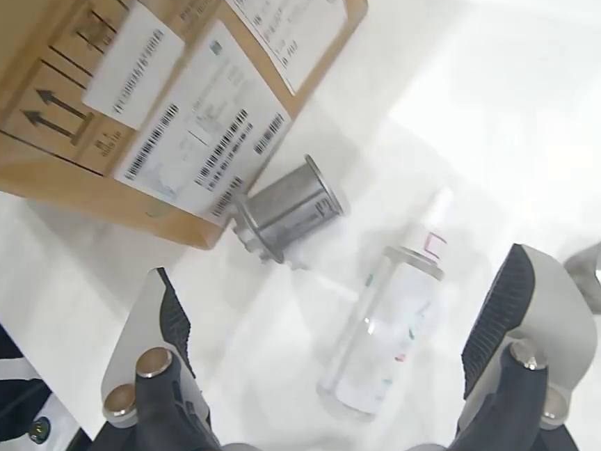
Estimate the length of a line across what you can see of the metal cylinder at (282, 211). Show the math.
Actual span ≈ 6.5 cm
Edges: (242, 242), (324, 179)
Span in pixels = √((324 − 242)² + (242 − 179)²) = 103 px
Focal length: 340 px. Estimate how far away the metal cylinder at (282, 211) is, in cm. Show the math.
Distance = focal length × actual span ÷ span in pixels = 340 × 6.5 ÷ 103 = 21.5 cm
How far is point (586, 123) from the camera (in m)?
0.215
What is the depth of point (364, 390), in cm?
18.8
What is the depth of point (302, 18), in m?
0.228
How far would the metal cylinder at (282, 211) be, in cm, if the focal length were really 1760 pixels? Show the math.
Distance = focal length × actual span ÷ span in pixels = 1760 × 6.5 ÷ 103 = 111.1 cm
